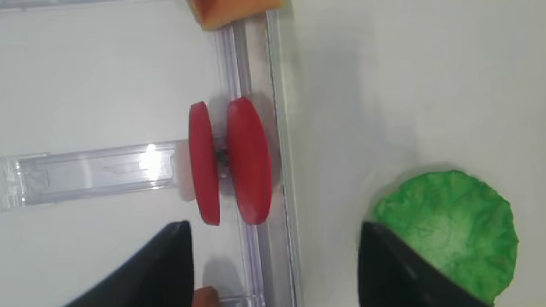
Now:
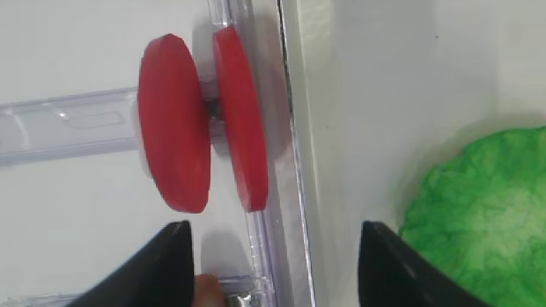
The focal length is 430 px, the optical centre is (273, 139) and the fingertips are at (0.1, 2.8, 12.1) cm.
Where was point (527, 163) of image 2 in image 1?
[444, 196]
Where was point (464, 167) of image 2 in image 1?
[402, 199]
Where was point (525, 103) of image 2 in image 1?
[439, 155]
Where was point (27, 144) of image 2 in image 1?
[74, 185]
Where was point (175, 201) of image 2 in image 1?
[207, 218]
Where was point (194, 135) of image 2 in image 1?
[213, 171]
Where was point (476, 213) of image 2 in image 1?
[413, 234]
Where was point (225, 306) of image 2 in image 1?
out of view
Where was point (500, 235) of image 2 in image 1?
[431, 251]
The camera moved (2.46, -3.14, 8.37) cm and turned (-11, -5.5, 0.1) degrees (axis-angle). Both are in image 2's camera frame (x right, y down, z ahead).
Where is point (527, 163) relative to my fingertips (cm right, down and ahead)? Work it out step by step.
Same point in image 1: (444, 196)
Lens distortion: small
With the camera's turn undone = (444, 196) rotated by (11, 5.5, -0.1) degrees = (493, 113)
Disparity in y = 113 - 163 = -50 px
Pixels from centre = 113 - 139 = -26 px
Depth = (focal length * move down - pixels from centre * move ahead) / disparity = (430 * (-3.14) - (-26) * 8.37) / (-50) = (-1350.2 - (-217.62)) / (-50) = -1132.58 / (-50) = 22.7 cm
Right of the camera: about 13.2 cm
Down from the camera: about 1.2 cm
Offset = (right, down, depth) - fingertips = (13.2, 1.2, 22.7) - (0.1, 2.8, 12.1) = (13.1, -1.6, 10.6) cm
Would closing now pinch that exact spot? no
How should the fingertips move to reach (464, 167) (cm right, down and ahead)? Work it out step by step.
Same point in image 1: (402, 199)
Lens distortion: small
With the camera's turn undone = (402, 199) rotated by (11, 5.5, -0.1) degrees = (447, 116)
Disparity in y = 116 - 167 = -51 px
Pixels from centre = 116 - 139 = -23 px
Depth = (focal length * move down - pixels from centre * move ahead) / disparity = (430 * (-3.14) - (-23) * 8.37) / (-51) = (-1350.2 - (-192.51)) / (-51) = -1157.69 / (-51) = 22.7 cm
Right of the camera = (x - centre x) * depth / focal length = (464 - 273) * 22.7 / 430 = 10.1 cm
Down from the camera = (y - centre y) * depth / focal length = (167 - 139) * 22.7 / 430 = 1.5 cm
Offset = (right, down, depth) - fingertips = (10.1, 1.5, 22.7) - (0.1, 2.8, 12.1) = (10.0, -1.3, 10.6) cm
Would closing now pinch that exact spot? no
